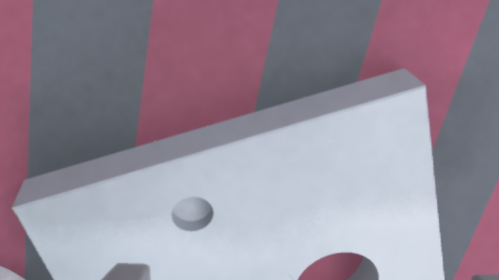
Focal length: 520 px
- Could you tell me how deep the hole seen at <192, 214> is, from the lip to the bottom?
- roughly 0.2 inches
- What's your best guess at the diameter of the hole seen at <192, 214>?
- roughly 0.4 inches
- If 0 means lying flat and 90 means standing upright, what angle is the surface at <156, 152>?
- roughly 90°
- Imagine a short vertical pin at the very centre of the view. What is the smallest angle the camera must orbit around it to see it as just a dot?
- roughly 29°
